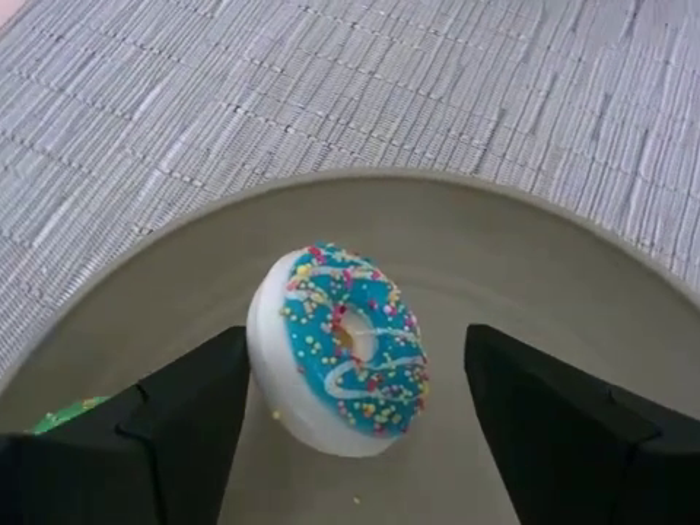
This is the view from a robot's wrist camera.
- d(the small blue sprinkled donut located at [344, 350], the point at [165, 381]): 3.8 cm
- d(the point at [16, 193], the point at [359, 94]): 12.2 cm
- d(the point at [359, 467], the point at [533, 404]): 5.8 cm
